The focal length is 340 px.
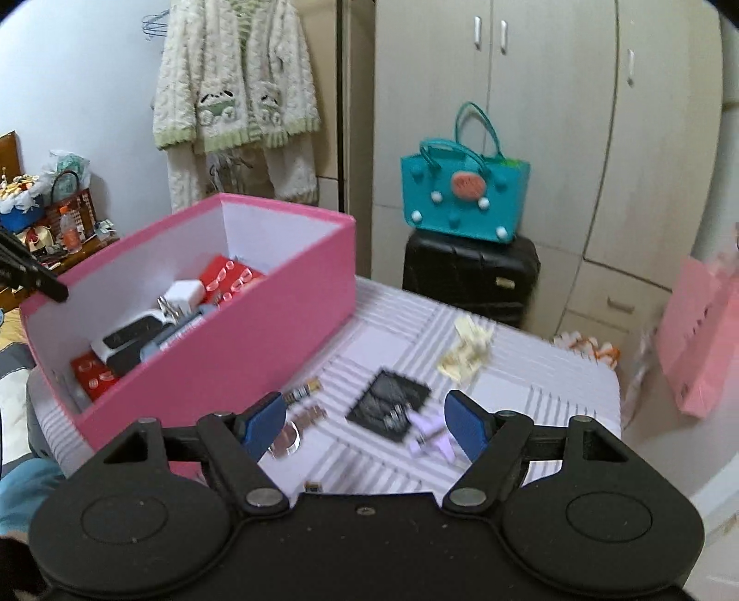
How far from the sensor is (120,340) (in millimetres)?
290

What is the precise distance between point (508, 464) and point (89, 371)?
36.3 centimetres

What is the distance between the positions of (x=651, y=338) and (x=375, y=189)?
3.329 feet

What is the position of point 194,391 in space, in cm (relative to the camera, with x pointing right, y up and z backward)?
(-10.9, -4.5, -19.8)

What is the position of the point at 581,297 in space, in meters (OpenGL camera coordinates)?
(0.693, 0.074, -0.941)

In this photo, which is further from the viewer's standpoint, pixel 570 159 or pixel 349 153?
pixel 349 153

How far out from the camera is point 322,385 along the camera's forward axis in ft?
0.992

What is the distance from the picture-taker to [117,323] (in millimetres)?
312

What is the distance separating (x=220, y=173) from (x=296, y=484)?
159.0 cm

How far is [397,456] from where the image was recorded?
0.249 m

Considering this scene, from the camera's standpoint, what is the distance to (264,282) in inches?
9.10

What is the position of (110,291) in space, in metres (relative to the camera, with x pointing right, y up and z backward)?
(-0.272, 0.031, -0.294)

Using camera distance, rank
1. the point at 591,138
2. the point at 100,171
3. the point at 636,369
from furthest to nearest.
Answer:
the point at 100,171 > the point at 636,369 > the point at 591,138

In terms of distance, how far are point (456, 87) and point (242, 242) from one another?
787 mm

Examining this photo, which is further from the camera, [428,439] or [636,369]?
[636,369]

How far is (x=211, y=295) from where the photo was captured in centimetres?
38.0

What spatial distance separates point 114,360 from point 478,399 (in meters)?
0.339

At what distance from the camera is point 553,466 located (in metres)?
0.223

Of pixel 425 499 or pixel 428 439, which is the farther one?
pixel 428 439

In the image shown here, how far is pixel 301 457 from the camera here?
245 millimetres

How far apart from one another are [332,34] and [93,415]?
129.6 cm

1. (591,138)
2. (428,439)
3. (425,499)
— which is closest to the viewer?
(425,499)

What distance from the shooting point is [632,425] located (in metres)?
0.806
